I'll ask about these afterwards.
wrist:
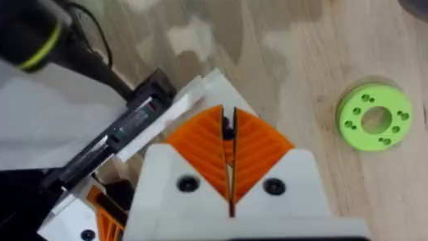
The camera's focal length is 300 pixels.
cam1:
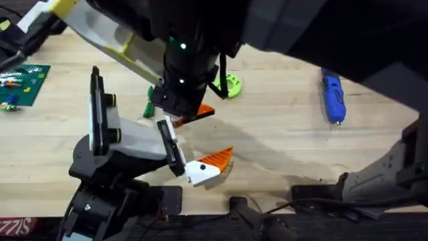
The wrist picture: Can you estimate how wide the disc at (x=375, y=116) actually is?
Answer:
roughly 0.092 m
